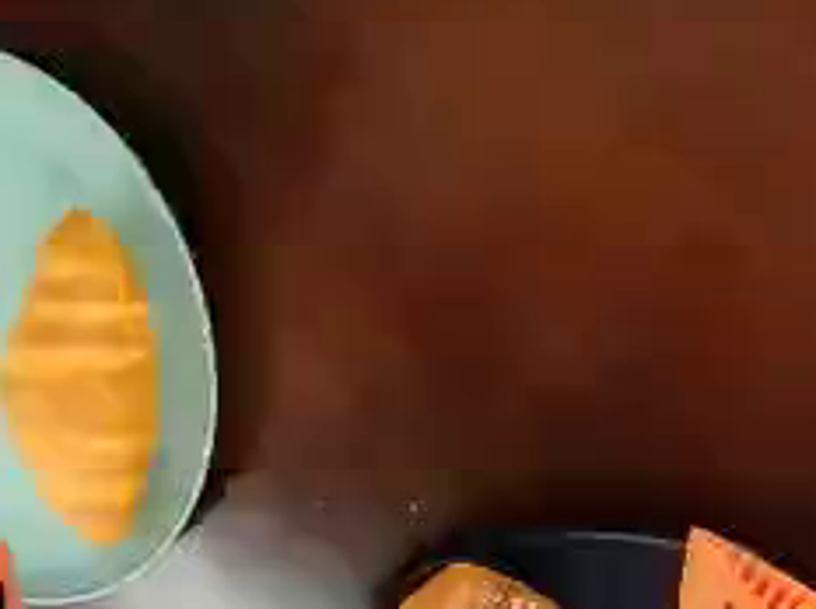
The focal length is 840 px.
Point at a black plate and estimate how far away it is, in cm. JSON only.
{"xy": [614, 582], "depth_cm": 30.3}
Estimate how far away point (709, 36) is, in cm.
25.0
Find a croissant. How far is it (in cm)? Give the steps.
Location: (78, 372)
Edge pixels: (75, 211), (75, 530)
Size in the image = 530 - 211 = 319 px
Physical size ≈ 13.2 cm
Depth = focal length * physical size / size in the image = 840 * 13.2 / 319 = 34.8 cm
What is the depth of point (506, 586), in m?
0.29
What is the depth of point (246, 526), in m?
0.37
